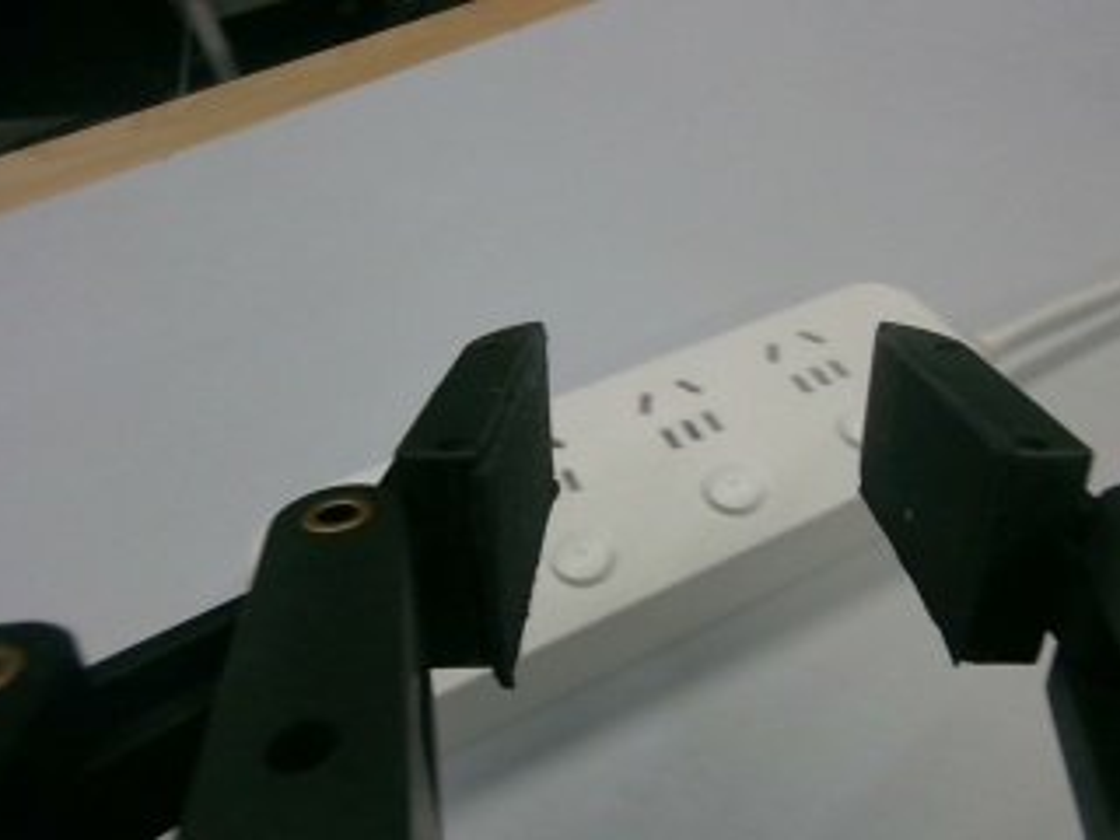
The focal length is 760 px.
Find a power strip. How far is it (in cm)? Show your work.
Pixel: (705, 442)
Edge pixels: (615, 375), (729, 611)
Apparent span = sqrt((729 - 615)**2 + (611 - 375)**2) = 262 px
Actual span ~ 7.4 cm
Distance from the camera = focal length * actual span / apparent span = 760 * 7.4 / 262 = 21.5 cm
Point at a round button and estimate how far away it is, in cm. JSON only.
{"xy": [733, 484], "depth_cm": 19.7}
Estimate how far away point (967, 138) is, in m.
0.358
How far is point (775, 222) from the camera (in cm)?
32.0
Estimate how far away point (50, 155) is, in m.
0.402
